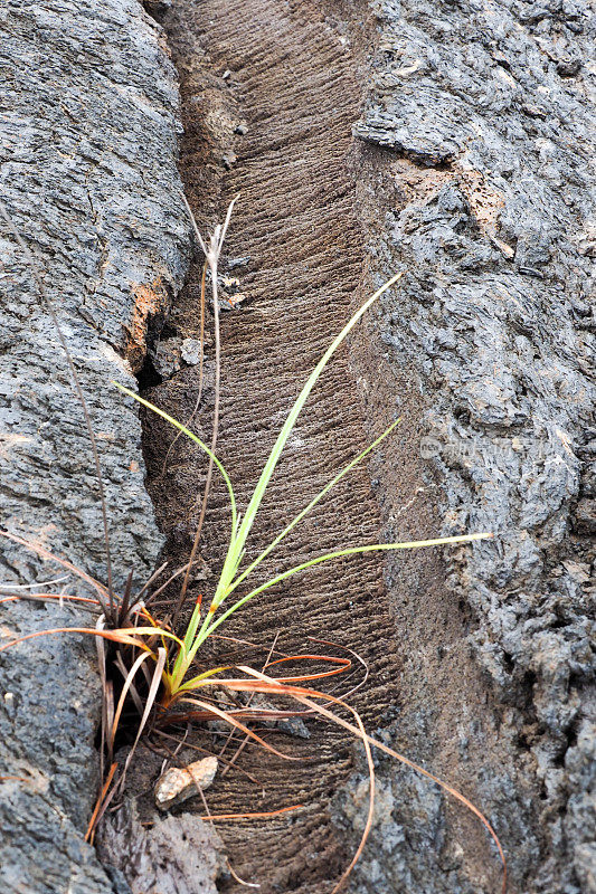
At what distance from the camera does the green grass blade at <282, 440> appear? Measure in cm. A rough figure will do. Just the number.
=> 43
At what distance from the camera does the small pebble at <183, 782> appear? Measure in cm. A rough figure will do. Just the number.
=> 41
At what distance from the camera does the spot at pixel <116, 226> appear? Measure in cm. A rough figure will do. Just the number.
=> 57
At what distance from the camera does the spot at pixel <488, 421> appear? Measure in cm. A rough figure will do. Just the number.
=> 48
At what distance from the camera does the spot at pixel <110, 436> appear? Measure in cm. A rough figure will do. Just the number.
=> 48
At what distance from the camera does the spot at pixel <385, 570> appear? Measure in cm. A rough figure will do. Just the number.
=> 49
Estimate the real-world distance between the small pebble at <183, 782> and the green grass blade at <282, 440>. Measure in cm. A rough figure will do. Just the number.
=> 16
